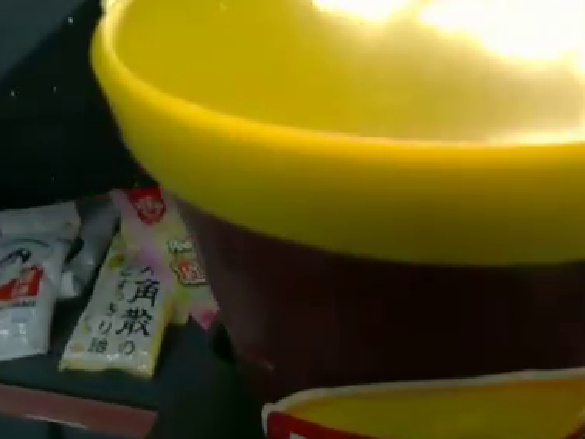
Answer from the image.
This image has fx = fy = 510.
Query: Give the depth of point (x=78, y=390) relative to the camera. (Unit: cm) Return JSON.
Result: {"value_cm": 59.5}
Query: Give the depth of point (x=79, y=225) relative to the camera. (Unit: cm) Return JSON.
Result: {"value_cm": 72.5}
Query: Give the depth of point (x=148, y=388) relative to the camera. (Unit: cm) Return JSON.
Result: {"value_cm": 55.9}
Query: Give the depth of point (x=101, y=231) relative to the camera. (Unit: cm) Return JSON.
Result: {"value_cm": 74.4}
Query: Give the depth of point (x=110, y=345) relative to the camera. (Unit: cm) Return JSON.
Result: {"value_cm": 59.4}
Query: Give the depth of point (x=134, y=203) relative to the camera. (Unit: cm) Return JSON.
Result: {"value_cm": 48.1}
